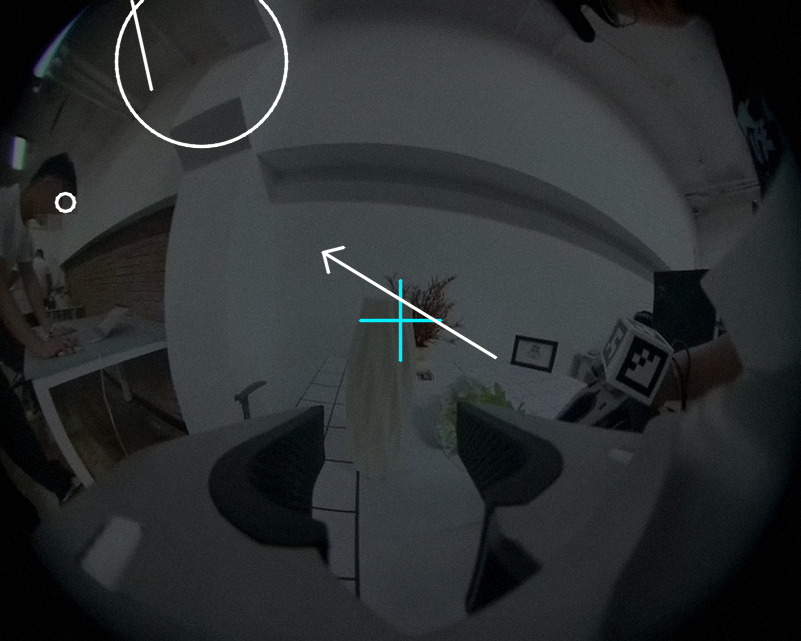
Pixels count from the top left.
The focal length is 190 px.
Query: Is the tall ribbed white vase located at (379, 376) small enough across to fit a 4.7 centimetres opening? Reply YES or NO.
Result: NO
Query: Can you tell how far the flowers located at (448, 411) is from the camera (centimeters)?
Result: The camera is separated from the flowers located at (448, 411) by 26.0 centimetres.
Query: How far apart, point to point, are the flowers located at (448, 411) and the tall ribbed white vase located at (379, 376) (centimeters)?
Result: A straight line from the flowers located at (448, 411) to the tall ribbed white vase located at (379, 376) would be 16.3 centimetres long.
